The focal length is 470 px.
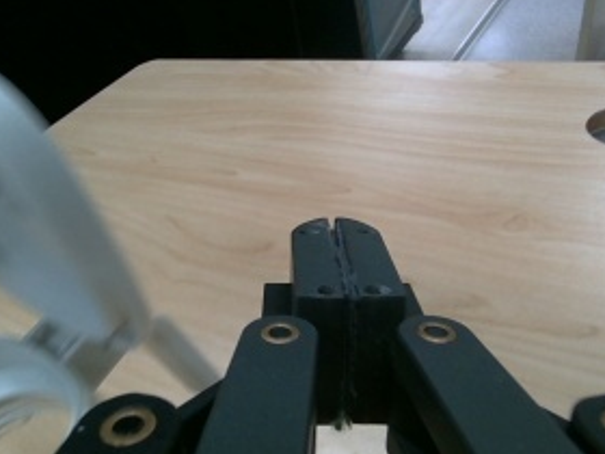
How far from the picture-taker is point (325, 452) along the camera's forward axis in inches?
7.56

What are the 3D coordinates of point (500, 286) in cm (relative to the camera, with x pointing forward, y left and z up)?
(23.2, -9.7, -2.9)

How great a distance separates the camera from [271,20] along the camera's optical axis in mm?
1320

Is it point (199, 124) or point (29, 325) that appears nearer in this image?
point (29, 325)

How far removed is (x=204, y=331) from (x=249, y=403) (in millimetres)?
207

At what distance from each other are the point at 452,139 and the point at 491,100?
0.180ft

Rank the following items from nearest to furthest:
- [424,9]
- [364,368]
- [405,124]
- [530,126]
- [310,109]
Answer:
[364,368] → [530,126] → [405,124] → [310,109] → [424,9]

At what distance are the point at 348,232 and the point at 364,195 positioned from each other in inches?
7.83

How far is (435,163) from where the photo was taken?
31.5 cm

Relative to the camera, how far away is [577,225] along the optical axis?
24.8 centimetres

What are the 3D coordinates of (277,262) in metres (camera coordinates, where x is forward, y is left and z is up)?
(0.281, 0.015, -0.021)

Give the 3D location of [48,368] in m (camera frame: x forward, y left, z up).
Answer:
(0.125, 0.069, -0.038)

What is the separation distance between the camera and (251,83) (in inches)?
19.09

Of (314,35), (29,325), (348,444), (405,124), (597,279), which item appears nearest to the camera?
(348,444)

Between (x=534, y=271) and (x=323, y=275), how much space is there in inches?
7.23

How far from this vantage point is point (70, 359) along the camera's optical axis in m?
0.12

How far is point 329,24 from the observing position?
1397 millimetres

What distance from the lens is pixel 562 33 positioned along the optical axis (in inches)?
67.11

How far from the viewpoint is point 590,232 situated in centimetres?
24.3

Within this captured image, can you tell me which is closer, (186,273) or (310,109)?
(186,273)

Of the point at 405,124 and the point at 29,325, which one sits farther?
the point at 405,124

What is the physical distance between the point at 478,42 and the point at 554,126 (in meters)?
1.70

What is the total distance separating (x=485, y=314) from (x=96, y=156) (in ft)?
1.25
